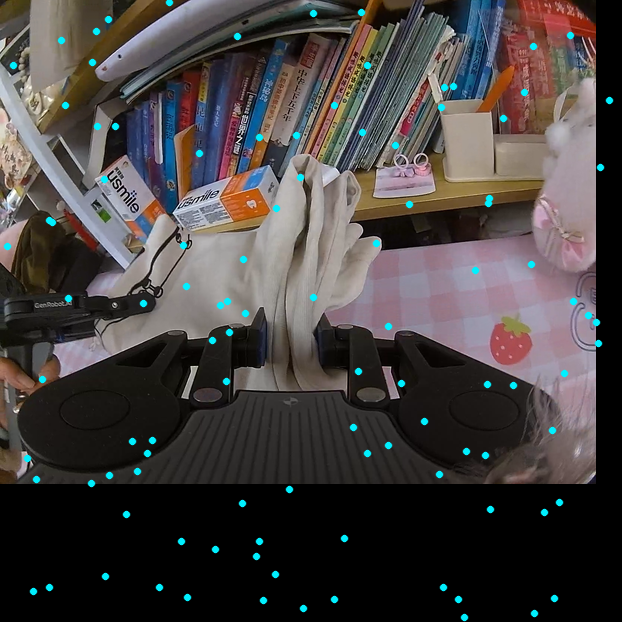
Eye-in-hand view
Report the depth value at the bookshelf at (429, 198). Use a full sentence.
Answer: From where the picture was taken, the bookshelf at (429, 198) is about 239 mm away.
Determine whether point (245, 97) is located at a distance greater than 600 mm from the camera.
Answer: no
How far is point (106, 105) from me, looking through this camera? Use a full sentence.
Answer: Point (106, 105) sits 296 mm from the camera.
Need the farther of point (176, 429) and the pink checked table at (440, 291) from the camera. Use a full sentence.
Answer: As for point (176, 429) and the pink checked table at (440, 291), the farther away is the pink checked table at (440, 291).
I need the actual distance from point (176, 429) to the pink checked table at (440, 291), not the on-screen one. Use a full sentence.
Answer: Taking depth into account, point (176, 429) and the pink checked table at (440, 291) are 224 mm apart.
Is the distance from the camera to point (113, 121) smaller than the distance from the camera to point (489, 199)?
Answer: no
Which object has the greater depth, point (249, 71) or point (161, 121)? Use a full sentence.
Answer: Of point (249, 71) and point (161, 121), the more remote from the camera is point (161, 121).
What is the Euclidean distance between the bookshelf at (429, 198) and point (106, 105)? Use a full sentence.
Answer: The vector from the bookshelf at (429, 198) to point (106, 105) has a length of 433 mm.
